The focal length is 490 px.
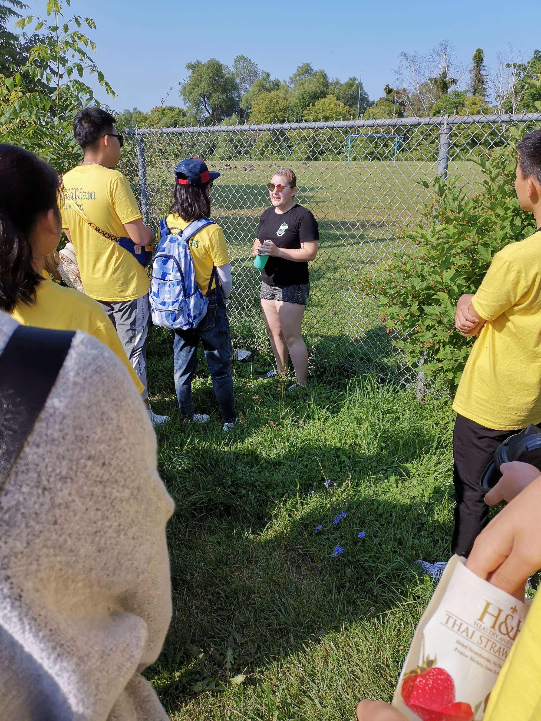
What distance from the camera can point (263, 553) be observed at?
98.3 inches

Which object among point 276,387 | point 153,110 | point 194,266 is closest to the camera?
point 194,266

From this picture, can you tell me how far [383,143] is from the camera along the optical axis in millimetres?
4559

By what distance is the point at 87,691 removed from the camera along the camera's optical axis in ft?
1.95

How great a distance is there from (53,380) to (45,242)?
1172mm

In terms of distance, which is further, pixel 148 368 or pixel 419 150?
pixel 148 368

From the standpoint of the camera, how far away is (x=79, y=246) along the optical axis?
10.3 ft

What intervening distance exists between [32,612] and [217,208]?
855 centimetres

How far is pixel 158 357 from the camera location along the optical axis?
4852mm

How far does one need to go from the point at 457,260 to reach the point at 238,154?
3.33m

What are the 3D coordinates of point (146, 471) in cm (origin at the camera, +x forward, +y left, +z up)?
(63, 16, -14)

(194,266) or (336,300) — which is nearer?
(194,266)

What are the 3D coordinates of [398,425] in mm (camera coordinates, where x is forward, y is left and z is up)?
(3430, -890, -448)

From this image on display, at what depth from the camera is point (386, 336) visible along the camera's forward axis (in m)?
4.79

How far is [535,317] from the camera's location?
188 centimetres

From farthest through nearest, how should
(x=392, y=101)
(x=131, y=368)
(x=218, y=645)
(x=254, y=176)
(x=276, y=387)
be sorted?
(x=392, y=101) > (x=254, y=176) > (x=276, y=387) > (x=218, y=645) > (x=131, y=368)

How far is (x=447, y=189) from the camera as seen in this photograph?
2.72 m

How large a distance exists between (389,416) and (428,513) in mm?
909

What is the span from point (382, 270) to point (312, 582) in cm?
195

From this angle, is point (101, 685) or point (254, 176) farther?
point (254, 176)

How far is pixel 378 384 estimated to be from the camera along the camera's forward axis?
12.9ft

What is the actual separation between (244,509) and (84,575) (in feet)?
7.55

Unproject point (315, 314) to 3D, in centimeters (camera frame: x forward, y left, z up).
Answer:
(543, -50, 50)
